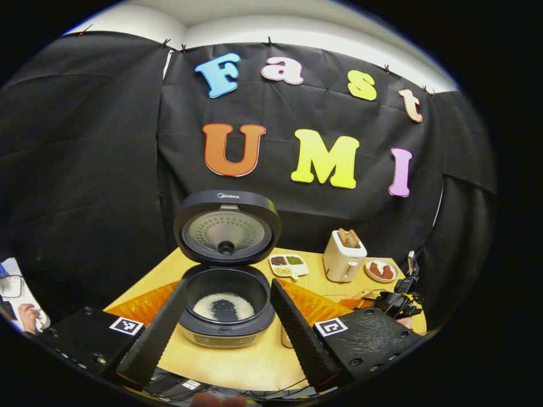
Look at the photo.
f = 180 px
lens-to-point (238, 278) distance (inches) = 17.4
lens-to-point (179, 116) distance (inches) = 29.9
dist point (334, 124) to point (238, 278) (inches) = 33.9
dist point (297, 210) to point (214, 82) (inches) = 35.2
